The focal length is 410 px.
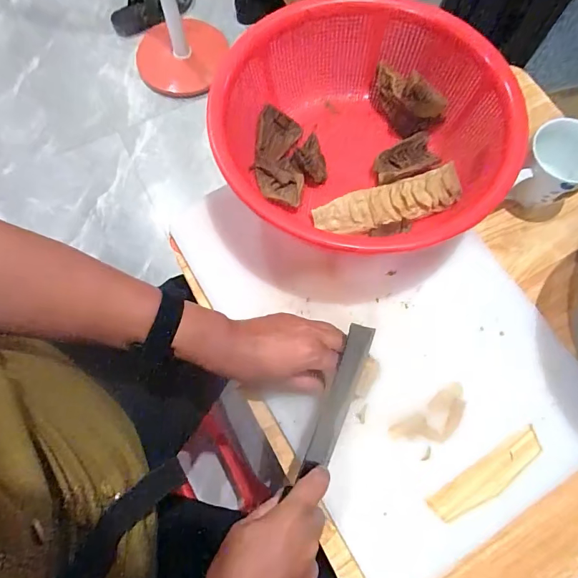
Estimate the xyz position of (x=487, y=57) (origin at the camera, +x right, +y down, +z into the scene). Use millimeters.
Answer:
(220, -256, 458)

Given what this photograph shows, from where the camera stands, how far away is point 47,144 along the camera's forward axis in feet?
4.090

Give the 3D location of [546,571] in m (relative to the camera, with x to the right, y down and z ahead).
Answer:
(0.260, 0.284, 0.414)

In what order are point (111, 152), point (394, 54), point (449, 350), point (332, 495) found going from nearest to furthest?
point (332, 495)
point (449, 350)
point (394, 54)
point (111, 152)

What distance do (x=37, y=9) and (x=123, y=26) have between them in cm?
27.1

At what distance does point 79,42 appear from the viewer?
128.2cm

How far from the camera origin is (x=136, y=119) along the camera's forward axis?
47.16 inches

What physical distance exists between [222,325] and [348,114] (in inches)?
13.80

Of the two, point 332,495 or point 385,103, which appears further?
point 385,103

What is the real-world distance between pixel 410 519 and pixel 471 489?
0.243 ft

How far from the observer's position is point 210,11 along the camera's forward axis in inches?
61.48

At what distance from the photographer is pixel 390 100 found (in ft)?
1.745

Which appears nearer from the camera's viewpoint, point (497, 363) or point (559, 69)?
point (497, 363)

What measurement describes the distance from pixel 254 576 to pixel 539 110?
2.201ft

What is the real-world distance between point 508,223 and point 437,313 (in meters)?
0.163

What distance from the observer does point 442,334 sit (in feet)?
1.560

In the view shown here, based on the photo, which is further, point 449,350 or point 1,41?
point 1,41

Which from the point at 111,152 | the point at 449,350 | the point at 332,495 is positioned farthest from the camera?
the point at 111,152

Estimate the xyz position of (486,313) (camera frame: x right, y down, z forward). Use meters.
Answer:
(0.229, 0.029, 0.479)

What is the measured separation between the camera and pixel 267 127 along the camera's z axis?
524 millimetres

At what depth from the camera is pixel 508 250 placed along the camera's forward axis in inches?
20.41

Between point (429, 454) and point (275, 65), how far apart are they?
0.477 metres

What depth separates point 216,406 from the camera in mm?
948
